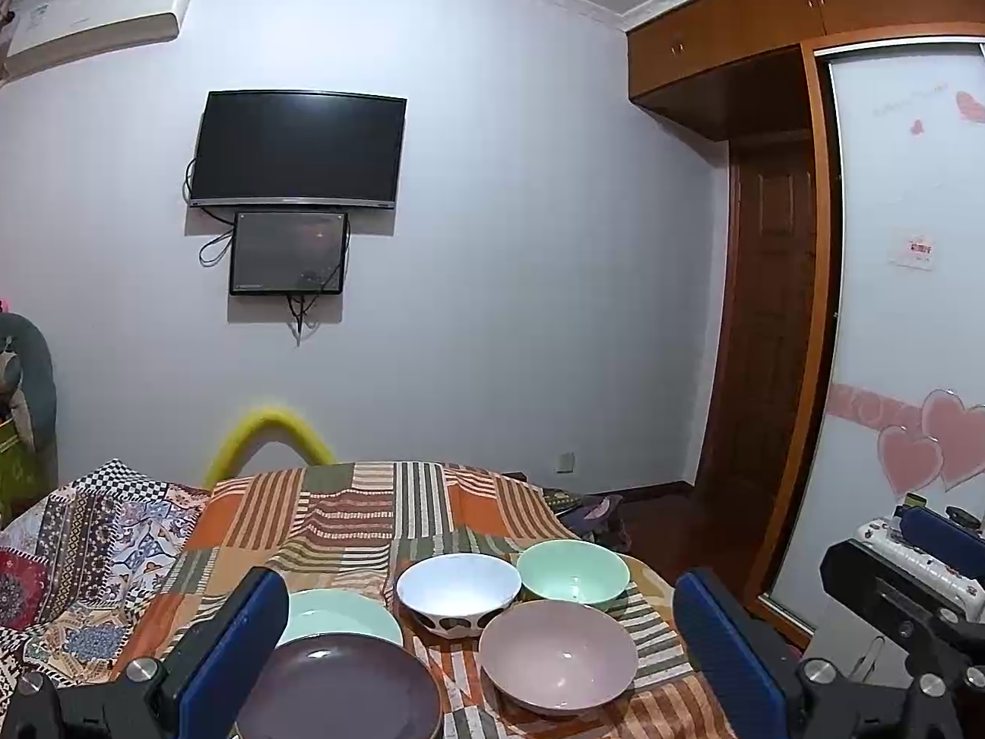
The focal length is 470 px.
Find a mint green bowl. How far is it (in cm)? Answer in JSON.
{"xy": [574, 571], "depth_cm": 61.6}
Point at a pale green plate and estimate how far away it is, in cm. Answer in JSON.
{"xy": [346, 615], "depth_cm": 52.8}
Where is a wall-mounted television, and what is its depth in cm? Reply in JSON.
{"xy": [298, 149], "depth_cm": 127.5}
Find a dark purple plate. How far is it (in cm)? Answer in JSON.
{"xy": [340, 710], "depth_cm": 37.2}
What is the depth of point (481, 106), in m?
1.522
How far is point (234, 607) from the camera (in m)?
0.091
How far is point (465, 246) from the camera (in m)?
1.681
